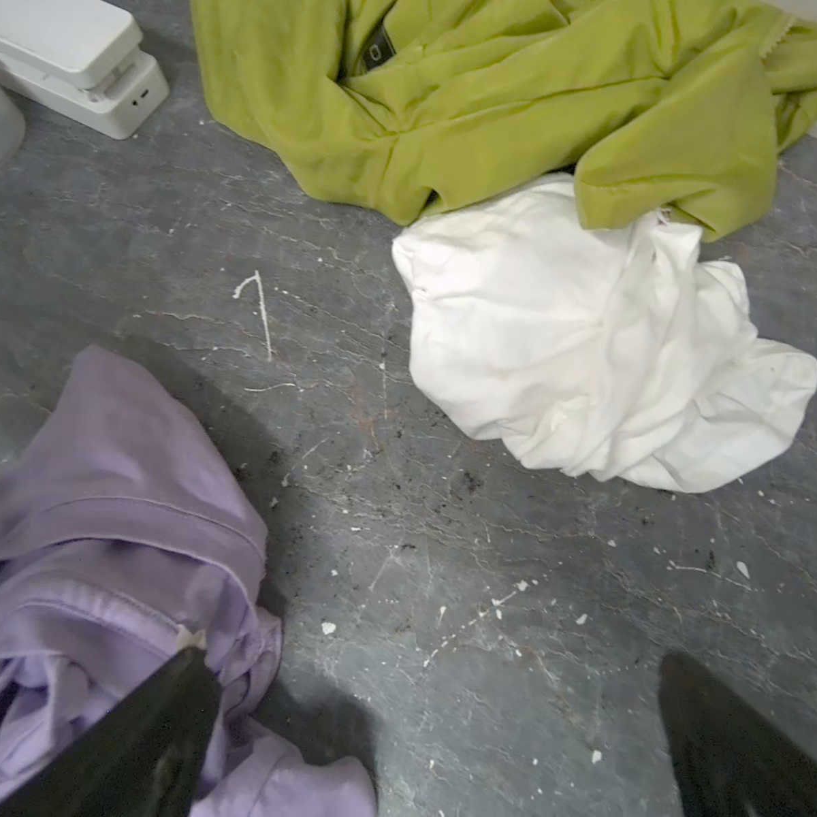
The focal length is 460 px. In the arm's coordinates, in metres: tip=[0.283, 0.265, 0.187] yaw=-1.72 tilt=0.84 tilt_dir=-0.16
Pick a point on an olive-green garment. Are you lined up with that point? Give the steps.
Olive-green garment: at (662, 92)
Spot straight below the gripper: (428, 625)
Offset right in the picture ≈ 0.113 m
Offset up in the picture ≈ 0.226 m
Picture right, in the arm's axes = (cos(yaw), sin(yaw)) = (cos(-1.72), sin(-1.72)) = (-0.149, -0.989)
Picture up, in the arm's axes = (-sin(yaw), cos(yaw)) = (0.989, -0.149)
Move = offset right × picture right + offset up × picture up = 0.113 × (-0.149, -0.989) + 0.226 × (0.989, -0.149) = (0.207, -0.145) m
Target = tip + move = (0.283, 0.265) + (0.207, -0.145) = (0.490, 0.120) m
Distance to move = √(0.207² + (-0.145)²) = 0.253 m
Lined up (within 0.02 m)? 0.253 ≥ 0.02, so no
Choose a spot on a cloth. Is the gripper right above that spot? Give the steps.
Cloth: at (589, 350)
Spot straight below the gripper: (428, 625)
Offset right in the picture ≈ 0.092 m
Offset up in the picture ≈ 0.136 m
Picture right, in the arm's axes = (cos(yaw), sin(yaw)) = (cos(-1.72), sin(-1.72)) = (-0.149, -0.989)
Picture up, in the arm's axes = (-sin(yaw), cos(yaw)) = (0.989, -0.149)
Move = offset right × picture right + offset up × picture up = 0.092 × (-0.149, -0.989) + 0.136 × (0.989, -0.149) = (0.121, -0.111) m
Target = tip + move = (0.283, 0.265) + (0.121, -0.111) = (0.404, 0.154) m
Distance to move = √(0.121² + (-0.111)²) = 0.164 m
Lined up (within 0.02 m)? 0.164 ≥ 0.02, so no
